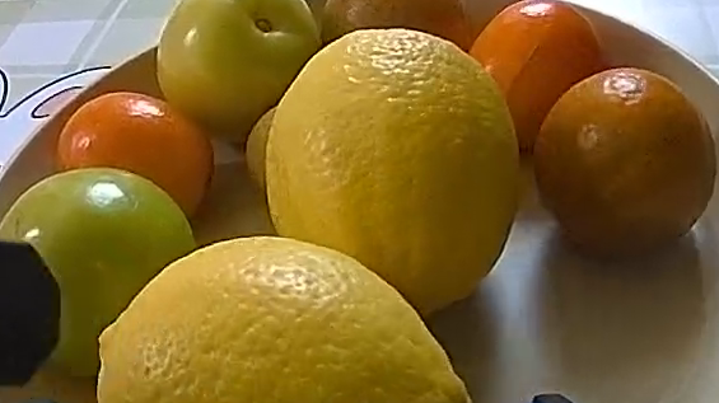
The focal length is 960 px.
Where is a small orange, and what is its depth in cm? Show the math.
Pixel: (143, 136)
Edges: (68, 118), (211, 170)
Apparent size = √((211 - 68)² + (170 - 118)²) = 152 px
Real size ≈ 3.9 cm
Depth = focal length · real size / apparent size = 960 · 3.9 / 152 = 24.6 cm
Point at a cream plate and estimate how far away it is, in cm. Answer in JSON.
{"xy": [666, 342], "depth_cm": 18.8}
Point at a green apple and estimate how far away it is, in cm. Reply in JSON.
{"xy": [234, 38], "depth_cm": 23.9}
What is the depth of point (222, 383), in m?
0.13
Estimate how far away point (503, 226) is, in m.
0.19
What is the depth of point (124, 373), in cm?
13.5
